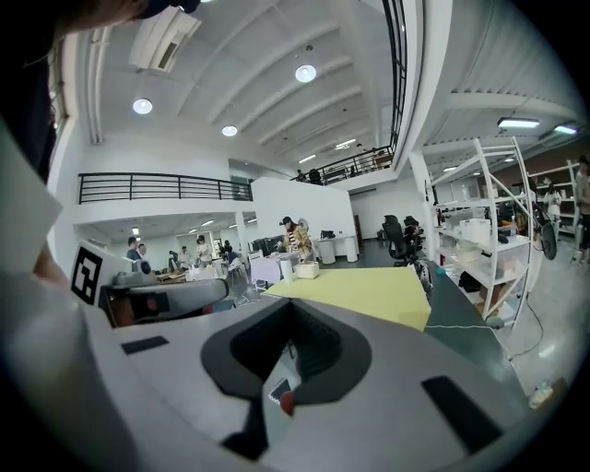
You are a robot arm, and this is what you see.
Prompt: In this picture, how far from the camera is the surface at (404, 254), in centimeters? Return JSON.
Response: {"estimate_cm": 211}

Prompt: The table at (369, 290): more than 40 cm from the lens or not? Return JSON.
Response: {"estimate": true}

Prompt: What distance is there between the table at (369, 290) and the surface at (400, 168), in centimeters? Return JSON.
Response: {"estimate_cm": 442}

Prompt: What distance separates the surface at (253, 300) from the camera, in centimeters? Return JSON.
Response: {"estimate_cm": 255}

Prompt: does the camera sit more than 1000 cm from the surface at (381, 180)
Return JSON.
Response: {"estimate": false}

